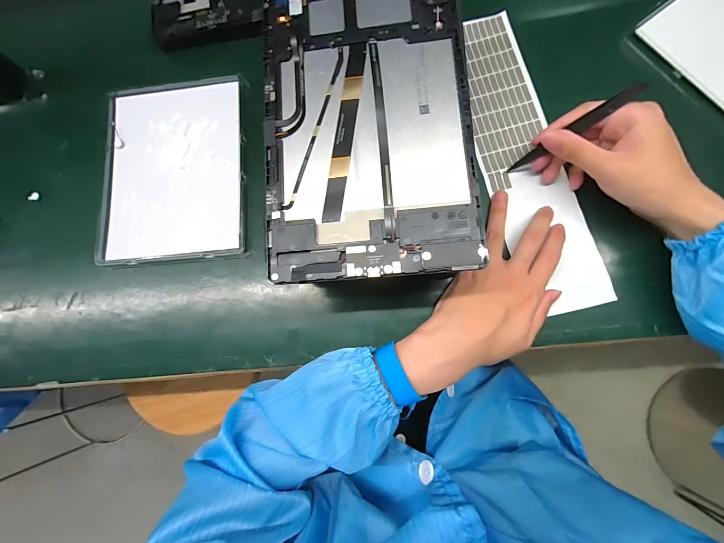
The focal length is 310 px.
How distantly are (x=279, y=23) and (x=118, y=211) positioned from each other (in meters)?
0.267

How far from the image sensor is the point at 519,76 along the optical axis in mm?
332

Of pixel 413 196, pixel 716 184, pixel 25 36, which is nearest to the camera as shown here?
pixel 413 196

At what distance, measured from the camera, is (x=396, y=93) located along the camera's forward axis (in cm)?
22.5

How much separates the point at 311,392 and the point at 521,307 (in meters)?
0.191

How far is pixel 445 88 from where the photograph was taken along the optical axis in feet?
0.735

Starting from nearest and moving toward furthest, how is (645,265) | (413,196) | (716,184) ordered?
(413,196) → (645,265) → (716,184)

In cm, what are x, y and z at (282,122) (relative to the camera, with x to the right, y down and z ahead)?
(-6.0, -11.2, 23.2)

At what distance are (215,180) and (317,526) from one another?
1.167 feet

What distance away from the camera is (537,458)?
12.08 inches

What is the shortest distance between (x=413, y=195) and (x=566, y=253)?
0.188 metres

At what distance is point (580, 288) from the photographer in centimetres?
29.1

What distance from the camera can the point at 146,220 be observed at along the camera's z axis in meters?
0.345

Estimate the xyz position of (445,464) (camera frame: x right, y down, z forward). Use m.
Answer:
(0.084, 0.194, 0.310)

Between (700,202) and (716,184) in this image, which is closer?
(700,202)

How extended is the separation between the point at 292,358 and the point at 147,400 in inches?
21.02

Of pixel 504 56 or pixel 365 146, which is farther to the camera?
pixel 504 56

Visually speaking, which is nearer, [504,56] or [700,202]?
[700,202]

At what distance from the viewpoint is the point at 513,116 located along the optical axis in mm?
328

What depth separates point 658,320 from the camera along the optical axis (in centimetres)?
27.9

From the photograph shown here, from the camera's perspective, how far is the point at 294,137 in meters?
0.231

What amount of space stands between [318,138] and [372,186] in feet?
0.187

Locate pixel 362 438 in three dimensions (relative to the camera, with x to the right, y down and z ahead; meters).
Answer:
(0.000, 0.135, 0.250)
